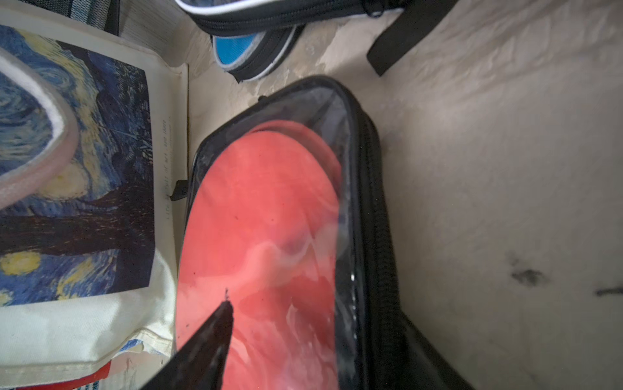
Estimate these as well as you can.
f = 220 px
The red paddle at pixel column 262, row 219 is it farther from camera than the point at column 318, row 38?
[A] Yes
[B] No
[B]
